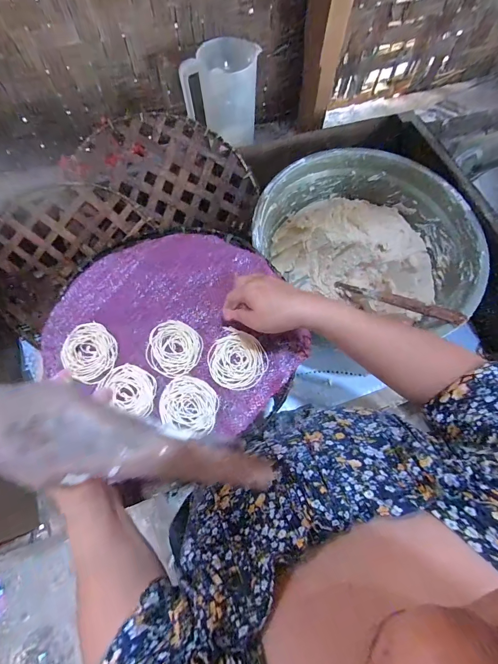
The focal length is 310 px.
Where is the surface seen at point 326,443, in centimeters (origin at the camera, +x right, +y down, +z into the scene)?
(7.8, 11.3, 31.5)

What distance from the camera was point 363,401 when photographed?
65.0 cm

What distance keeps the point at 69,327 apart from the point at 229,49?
59.7 cm

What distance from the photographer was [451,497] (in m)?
0.21

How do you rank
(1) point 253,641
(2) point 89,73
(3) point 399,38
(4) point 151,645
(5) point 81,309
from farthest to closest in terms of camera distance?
(3) point 399,38 → (2) point 89,73 → (5) point 81,309 → (4) point 151,645 → (1) point 253,641

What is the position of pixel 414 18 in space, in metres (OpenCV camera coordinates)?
(0.349, -0.662, 0.658)

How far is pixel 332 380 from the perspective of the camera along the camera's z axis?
24.96 inches

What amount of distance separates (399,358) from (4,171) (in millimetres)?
865

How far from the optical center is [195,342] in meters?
0.44

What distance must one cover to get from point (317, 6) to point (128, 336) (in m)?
0.63

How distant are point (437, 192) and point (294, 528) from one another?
645 mm

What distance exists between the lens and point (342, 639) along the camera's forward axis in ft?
0.60

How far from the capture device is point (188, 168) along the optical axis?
1.987 feet

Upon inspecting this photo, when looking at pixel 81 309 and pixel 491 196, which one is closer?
pixel 81 309

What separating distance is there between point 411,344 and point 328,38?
1.867 feet

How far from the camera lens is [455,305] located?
0.55m

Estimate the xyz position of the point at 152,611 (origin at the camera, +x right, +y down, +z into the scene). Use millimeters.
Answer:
(-88, 253, 282)

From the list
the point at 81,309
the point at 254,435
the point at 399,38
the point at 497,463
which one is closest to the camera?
the point at 497,463

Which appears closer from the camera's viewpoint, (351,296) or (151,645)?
(151,645)

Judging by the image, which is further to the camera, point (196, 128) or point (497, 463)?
point (196, 128)

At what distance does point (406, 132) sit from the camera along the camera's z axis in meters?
0.66

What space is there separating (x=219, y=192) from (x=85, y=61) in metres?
0.31

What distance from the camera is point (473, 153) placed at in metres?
0.80
